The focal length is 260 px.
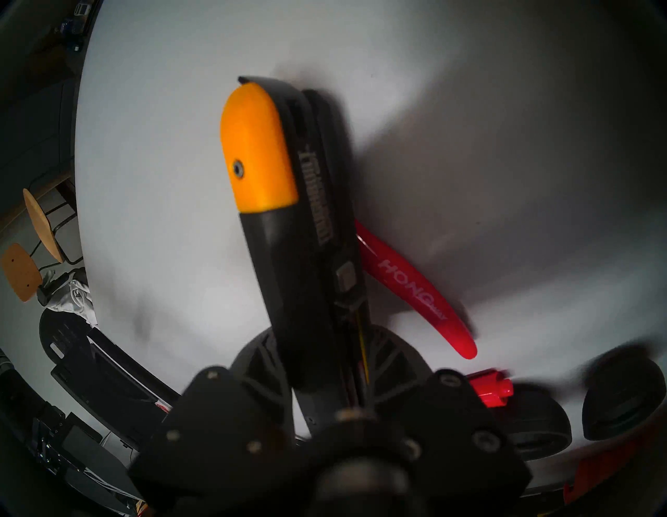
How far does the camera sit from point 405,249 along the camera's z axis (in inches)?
4.16

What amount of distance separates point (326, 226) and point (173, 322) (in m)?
0.235

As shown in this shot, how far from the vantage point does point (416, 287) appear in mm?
107

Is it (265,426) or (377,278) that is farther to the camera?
(377,278)

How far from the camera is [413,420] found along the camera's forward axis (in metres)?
0.061

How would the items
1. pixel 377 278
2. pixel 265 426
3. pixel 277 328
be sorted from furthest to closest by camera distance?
pixel 377 278, pixel 277 328, pixel 265 426

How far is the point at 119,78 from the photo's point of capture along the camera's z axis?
97mm

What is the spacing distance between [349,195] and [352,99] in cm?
3.2

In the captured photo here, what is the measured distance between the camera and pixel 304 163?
7.1cm

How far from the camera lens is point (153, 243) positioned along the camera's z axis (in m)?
0.167

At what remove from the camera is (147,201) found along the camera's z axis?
14.2cm

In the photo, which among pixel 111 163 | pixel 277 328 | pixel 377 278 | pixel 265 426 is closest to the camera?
pixel 265 426

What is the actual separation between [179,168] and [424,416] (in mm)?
145

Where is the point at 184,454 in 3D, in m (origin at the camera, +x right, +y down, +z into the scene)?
(-0.034, 0.045, 0.049)

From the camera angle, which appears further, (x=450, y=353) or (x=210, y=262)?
(x=210, y=262)

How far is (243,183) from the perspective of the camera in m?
0.068

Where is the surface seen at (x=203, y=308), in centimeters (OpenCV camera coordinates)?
(-10.4, 3.9, 19.5)

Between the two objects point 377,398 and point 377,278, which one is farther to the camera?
point 377,278

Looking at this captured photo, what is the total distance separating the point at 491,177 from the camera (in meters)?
0.079

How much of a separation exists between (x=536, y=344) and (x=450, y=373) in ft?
0.234

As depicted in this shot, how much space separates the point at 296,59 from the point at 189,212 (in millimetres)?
99

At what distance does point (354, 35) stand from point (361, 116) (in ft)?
0.081

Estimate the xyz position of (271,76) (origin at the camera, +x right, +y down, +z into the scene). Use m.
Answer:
(-0.021, -0.064, 0.081)
